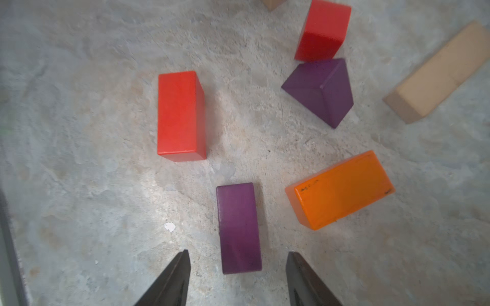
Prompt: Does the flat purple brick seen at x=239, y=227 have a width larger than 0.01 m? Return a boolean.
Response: True

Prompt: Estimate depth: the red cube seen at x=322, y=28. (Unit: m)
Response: 0.131

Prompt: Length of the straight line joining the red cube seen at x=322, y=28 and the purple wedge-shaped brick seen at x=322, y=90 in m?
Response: 0.046

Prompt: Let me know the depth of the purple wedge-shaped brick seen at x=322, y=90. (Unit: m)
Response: 0.125

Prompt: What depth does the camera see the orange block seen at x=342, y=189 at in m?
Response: 0.112

